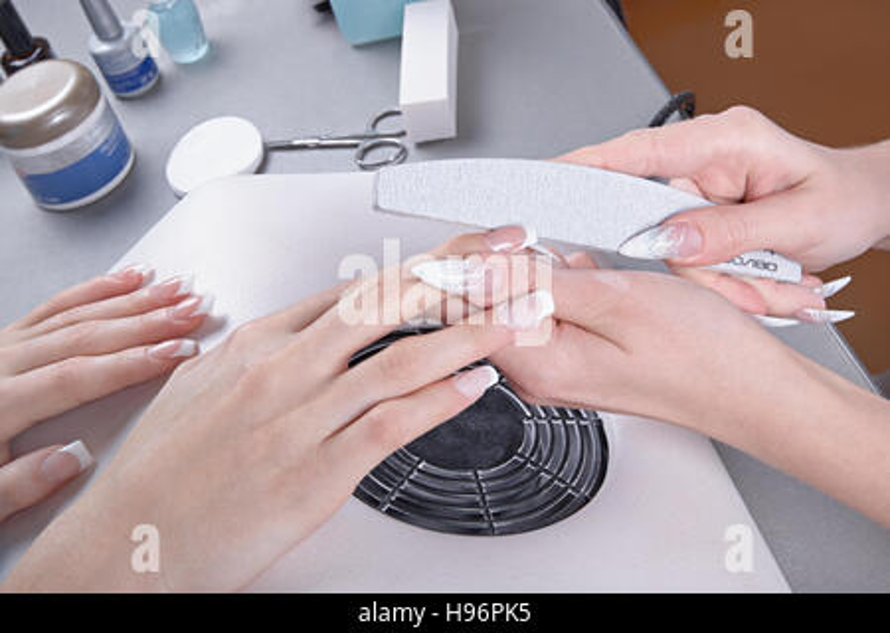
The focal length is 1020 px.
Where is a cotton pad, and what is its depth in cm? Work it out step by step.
Pixel: (214, 153)
Edge pixels: (167, 175), (258, 133)
Apparent span = √((258 − 167)² + (175 − 133)²) = 100 px
Real span ≈ 5.6 cm
Depth = focal length × real span / apparent span = 1020 × 5.6 / 100 = 57.1 cm
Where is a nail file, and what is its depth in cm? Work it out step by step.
Pixel: (548, 202)
Edge pixels: (378, 175), (798, 266)
Apparent span = √((798 − 378)² + (266 − 175)²) = 430 px
Real span ≈ 17.3 cm
Depth = focal length × real span / apparent span = 1020 × 17.3 / 430 = 41.0 cm
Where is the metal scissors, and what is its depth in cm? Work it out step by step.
Pixel: (358, 143)
Edge pixels: (266, 145), (402, 143)
Apparent span = √((402 − 266)² + (145 − 143)²) = 136 px
Real span ≈ 7.7 cm
Depth = focal length × real span / apparent span = 1020 × 7.7 / 136 = 57.8 cm
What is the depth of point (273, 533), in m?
0.39
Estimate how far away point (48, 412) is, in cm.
45.8
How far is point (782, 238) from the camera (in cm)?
48.0
